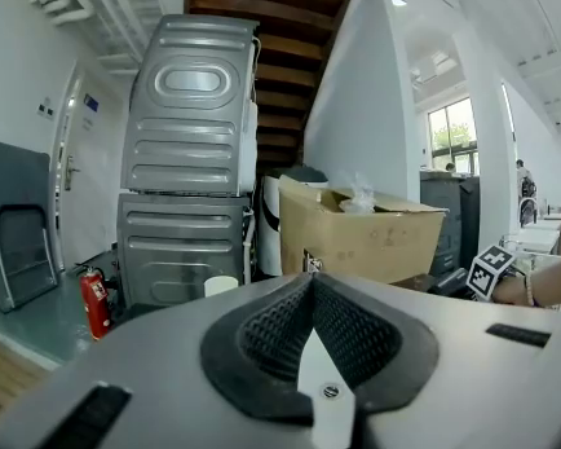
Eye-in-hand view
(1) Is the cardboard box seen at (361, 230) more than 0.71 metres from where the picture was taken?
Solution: No.
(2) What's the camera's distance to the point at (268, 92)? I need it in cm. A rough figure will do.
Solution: 169
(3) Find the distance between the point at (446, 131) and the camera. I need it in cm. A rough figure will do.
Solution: 382
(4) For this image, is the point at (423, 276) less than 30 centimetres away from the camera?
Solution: No.
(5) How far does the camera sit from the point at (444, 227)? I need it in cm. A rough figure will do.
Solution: 105
